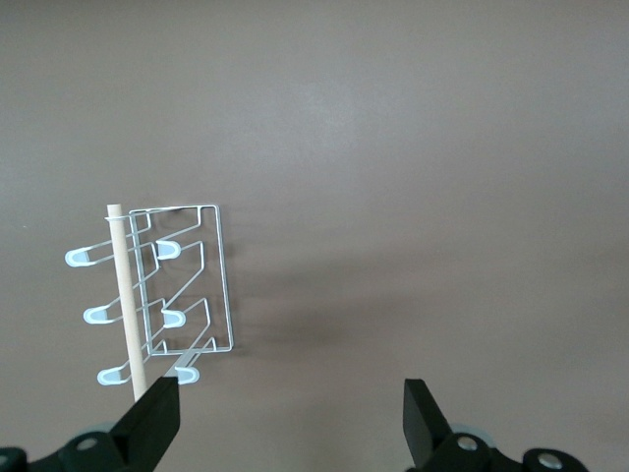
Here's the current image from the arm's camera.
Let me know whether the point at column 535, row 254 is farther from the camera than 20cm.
Yes.
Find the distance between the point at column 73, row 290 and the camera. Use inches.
About 23in.
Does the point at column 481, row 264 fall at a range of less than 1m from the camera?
Yes.
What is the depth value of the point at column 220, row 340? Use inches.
About 23in.
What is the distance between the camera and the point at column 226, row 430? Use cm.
About 62cm.
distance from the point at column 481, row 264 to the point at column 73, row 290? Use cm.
About 63cm.
